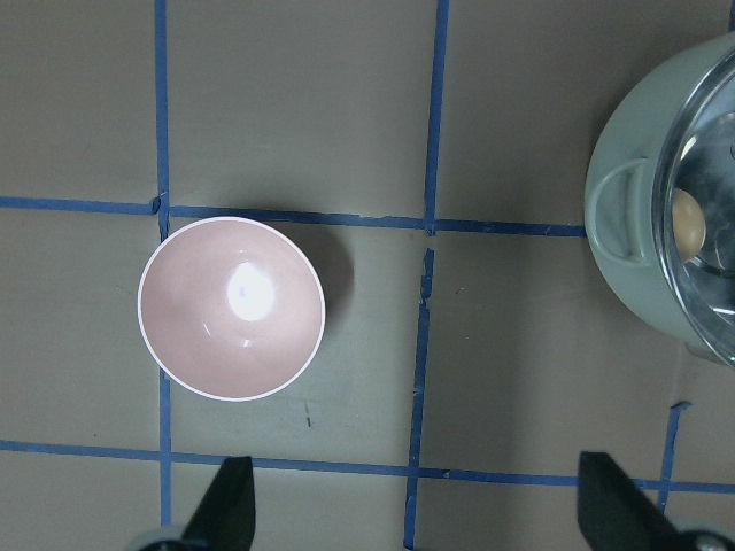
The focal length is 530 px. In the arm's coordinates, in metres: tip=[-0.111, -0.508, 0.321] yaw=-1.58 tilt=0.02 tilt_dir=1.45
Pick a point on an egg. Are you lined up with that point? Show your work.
Egg: at (690, 229)
Going straight down, the gripper lands at: (395, 300)
Gap right in the image ≈ 0.215 m
Gap up in the image ≈ 0.064 m
Image right, in the arm's axes = (cos(yaw), sin(yaw)) = (cos(-1.58), sin(-1.58)) = (-0.009, -1.000)
Image up, in the arm's axes = (-sin(yaw), cos(yaw)) = (1.000, -0.009)
Move = gap right · image right + gap up · image up = 0.215 · (-0.009, -1.000) + 0.064 · (1.000, -0.009) = (0.062, -0.216) m
Goal = tip + move = (-0.111, -0.508) + (0.062, -0.216) = (-0.049, -0.724) m
Distance to move = √(0.062² + (-0.216)²) = 0.225 m
Lined up (within 0.02 m)? 0.225 ≥ 0.02, so no
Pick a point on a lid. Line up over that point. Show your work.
Lid: at (697, 154)
Going straight down, the gripper lands at: (395, 300)
Gap right in the image ≈ 0.241 m
Gap up in the image ≈ 0.121 m
Image right, in the arm's axes = (cos(yaw), sin(yaw)) = (cos(-1.58), sin(-1.58)) = (-0.009, -1.000)
Image up, in the arm's axes = (-sin(yaw), cos(yaw)) = (1.000, -0.009)
Move = gap right · image right + gap up · image up = 0.241 · (-0.009, -1.000) + 0.121 · (1.000, -0.009) = (0.119, -0.242) m
Goal = tip + move = (-0.111, -0.508) + (0.119, -0.242) = (0.008, -0.750) m
Distance to move = √(0.119² + (-0.242)²) = 0.270 m
Lined up before moving (within 0.02 m)? 0.270 ≥ 0.02, so no
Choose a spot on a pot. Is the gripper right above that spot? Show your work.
Pot: at (664, 149)
Going straight down, the gripper lands at: (395, 300)
Gap right in the image ≈ 0.167 m
Gap up in the image ≈ 0.115 m
Image right, in the arm's axes = (cos(yaw), sin(yaw)) = (cos(-1.58), sin(-1.58)) = (-0.009, -1.000)
Image up, in the arm's axes = (-sin(yaw), cos(yaw)) = (1.000, -0.009)
Move = gap right · image right + gap up · image up = 0.167 · (-0.009, -1.000) + 0.115 · (1.000, -0.009) = (0.113, -0.168) m
Goal = tip + move = (-0.111, -0.508) + (0.113, -0.168) = (0.002, -0.676) m
Distance to move = √(0.113² + (-0.168)²) = 0.202 m
Lined up (within 0.02 m)? 0.202 ≥ 0.02, so no
